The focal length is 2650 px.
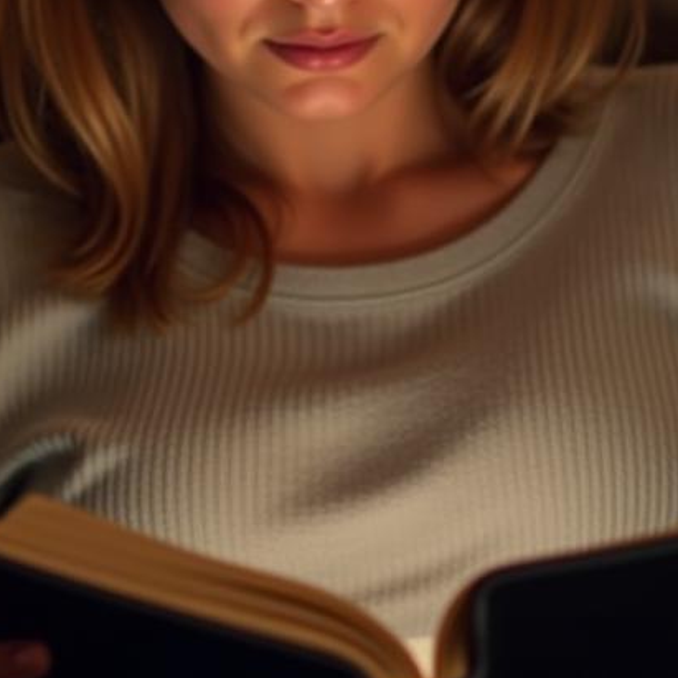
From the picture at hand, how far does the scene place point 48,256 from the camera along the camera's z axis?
4.55 feet

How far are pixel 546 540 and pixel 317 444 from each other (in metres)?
0.12

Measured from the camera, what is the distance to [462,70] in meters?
1.46

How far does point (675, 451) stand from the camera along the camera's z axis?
1289 millimetres

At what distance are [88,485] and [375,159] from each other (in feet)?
0.84

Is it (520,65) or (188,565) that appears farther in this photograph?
(520,65)

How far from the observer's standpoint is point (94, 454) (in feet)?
4.32

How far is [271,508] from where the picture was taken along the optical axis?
50.9 inches

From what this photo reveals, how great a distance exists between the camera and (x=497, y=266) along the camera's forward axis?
1.36 m

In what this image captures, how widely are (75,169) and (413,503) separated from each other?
29 centimetres

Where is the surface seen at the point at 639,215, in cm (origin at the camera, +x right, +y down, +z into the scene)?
(16, -6, 138)

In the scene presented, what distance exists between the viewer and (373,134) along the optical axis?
144cm

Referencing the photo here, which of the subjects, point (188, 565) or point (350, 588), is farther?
point (350, 588)

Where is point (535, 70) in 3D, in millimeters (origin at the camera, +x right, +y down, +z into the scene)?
(105, -144, 1417)

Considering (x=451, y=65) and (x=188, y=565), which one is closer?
(x=188, y=565)

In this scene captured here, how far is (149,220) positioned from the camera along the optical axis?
1394 millimetres

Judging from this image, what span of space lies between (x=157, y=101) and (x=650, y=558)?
1.95ft

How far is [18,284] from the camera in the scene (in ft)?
4.51

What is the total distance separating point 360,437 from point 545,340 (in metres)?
0.11

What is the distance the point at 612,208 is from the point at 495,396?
0.47ft

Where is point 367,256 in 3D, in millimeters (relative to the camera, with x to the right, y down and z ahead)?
(15, -43, 1393)
